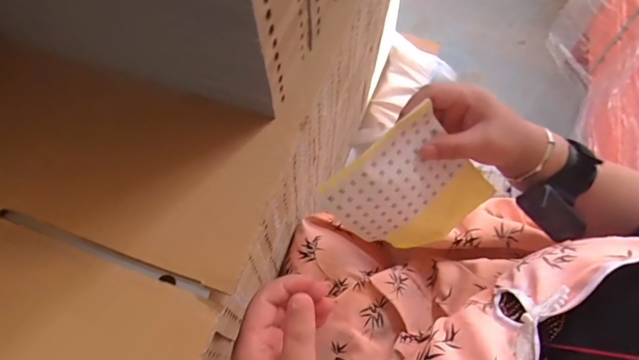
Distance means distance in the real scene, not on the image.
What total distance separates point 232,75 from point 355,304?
0.313 meters

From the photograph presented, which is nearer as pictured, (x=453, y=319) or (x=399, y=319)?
(x=453, y=319)

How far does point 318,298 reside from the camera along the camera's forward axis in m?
0.304

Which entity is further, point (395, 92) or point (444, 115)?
point (395, 92)

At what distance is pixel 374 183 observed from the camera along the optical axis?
337 millimetres

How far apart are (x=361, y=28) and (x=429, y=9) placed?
0.928m

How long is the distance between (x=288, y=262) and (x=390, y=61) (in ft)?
2.426

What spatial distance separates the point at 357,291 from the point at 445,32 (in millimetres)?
1205

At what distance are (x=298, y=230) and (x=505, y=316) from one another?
30.3 centimetres

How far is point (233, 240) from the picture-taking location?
0.279 meters

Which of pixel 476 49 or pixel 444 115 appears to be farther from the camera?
pixel 476 49

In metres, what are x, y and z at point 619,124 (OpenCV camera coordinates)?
(0.584, -0.109, 0.762)

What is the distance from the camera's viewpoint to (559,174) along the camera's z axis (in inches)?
14.51

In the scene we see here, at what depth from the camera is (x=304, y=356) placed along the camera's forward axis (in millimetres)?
251

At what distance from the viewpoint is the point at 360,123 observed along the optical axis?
958 mm

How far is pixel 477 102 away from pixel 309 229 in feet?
0.942

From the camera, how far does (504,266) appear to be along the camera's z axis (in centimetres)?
44.8

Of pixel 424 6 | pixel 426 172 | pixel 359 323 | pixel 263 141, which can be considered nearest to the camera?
pixel 263 141

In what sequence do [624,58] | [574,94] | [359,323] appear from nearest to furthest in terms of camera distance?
[359,323]
[624,58]
[574,94]

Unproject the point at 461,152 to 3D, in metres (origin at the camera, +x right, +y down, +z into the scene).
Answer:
(0.122, -0.023, 0.337)

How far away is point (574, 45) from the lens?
103.3 centimetres

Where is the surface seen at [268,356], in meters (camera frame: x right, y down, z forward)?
(-0.036, 0.123, 0.271)

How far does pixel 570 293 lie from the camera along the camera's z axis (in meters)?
0.271
